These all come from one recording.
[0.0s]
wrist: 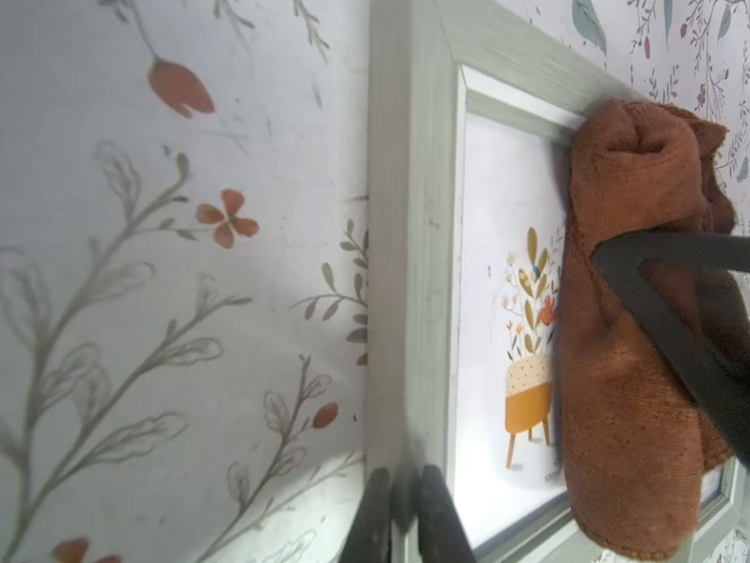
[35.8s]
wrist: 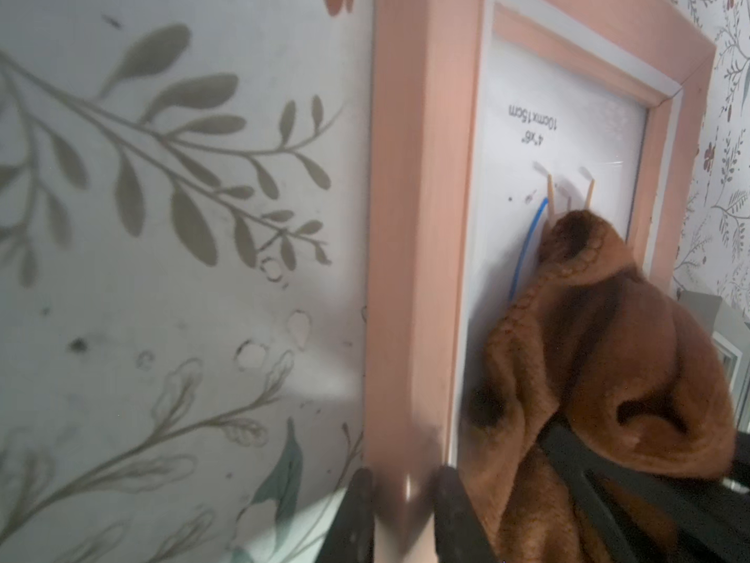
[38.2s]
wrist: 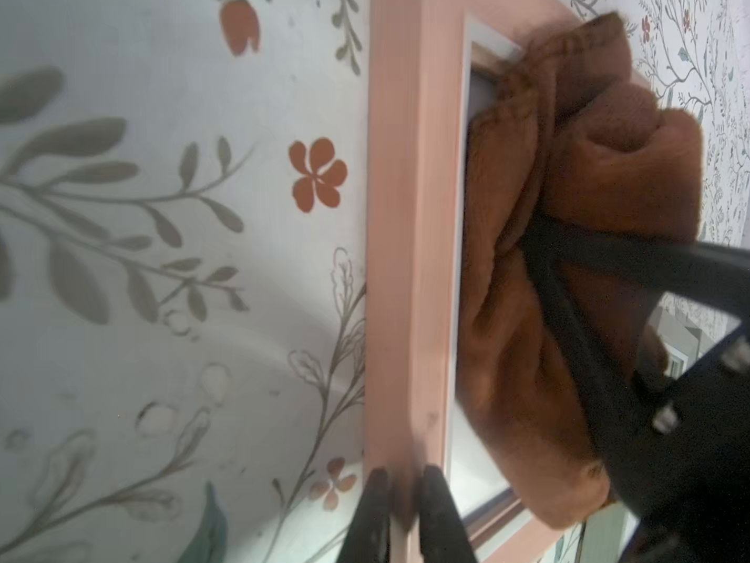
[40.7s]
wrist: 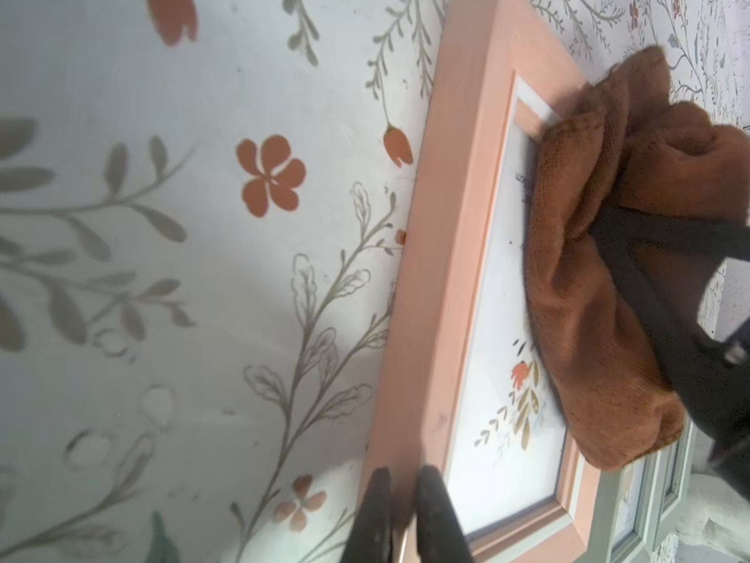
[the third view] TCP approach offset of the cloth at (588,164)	4.0 cm
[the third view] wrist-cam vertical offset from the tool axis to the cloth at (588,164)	up 7.2 cm
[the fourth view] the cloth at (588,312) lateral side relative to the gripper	right
